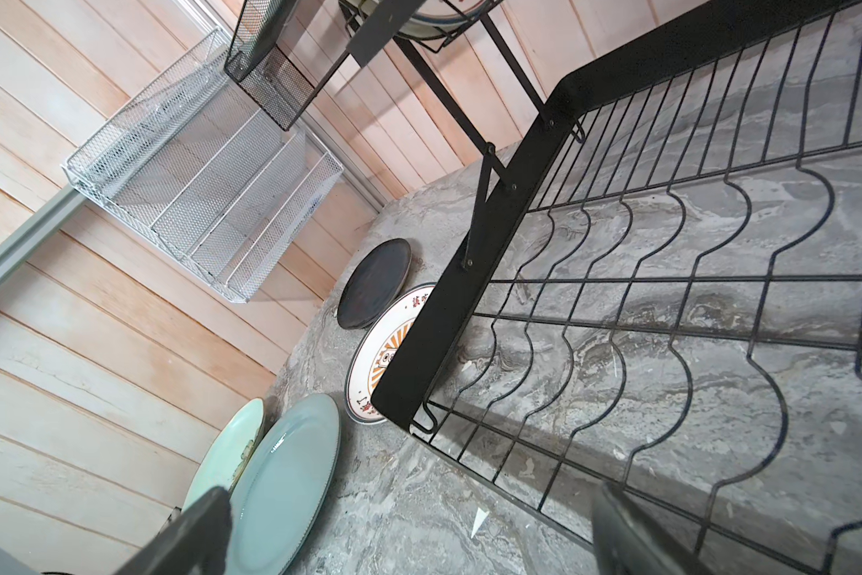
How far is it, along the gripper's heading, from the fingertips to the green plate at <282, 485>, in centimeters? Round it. 25 cm
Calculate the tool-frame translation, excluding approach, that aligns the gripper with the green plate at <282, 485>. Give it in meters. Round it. left 0.15 m, then down 0.32 m
